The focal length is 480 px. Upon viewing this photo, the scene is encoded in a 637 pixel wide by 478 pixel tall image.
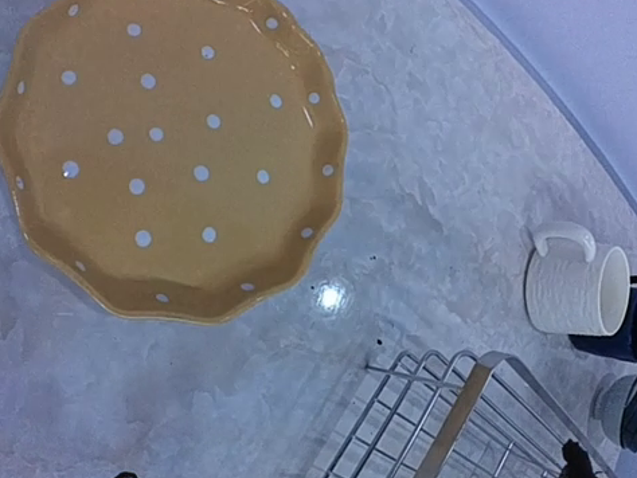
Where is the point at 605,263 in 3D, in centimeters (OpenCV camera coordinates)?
(26.9, 2.1, 39.1)

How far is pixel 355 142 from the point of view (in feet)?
1.09

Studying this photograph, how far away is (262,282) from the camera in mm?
249

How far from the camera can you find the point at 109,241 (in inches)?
8.25

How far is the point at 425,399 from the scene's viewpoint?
37.6cm

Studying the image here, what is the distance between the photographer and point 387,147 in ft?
1.15

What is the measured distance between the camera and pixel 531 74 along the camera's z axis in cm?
46.9

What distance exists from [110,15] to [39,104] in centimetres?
5.9

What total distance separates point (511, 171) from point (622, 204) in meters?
0.32

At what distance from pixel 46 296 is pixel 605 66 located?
559 mm

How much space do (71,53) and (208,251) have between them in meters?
0.12

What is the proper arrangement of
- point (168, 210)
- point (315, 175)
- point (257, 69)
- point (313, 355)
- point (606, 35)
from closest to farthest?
point (168, 210), point (257, 69), point (315, 175), point (313, 355), point (606, 35)

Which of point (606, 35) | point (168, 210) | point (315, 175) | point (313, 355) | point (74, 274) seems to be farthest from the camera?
point (606, 35)

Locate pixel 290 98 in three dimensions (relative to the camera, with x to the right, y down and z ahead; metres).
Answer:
(-0.017, -0.084, 0.277)

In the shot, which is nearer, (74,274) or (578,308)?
(74,274)

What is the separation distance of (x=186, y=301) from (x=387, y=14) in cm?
27.3

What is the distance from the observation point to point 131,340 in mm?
247

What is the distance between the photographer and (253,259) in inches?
10.09

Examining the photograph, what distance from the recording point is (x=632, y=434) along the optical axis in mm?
497

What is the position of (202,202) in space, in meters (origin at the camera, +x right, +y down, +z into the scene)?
(-0.060, -0.019, 0.240)

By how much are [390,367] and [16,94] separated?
305 mm

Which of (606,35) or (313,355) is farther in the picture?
(606,35)

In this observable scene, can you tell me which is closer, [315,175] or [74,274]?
[74,274]
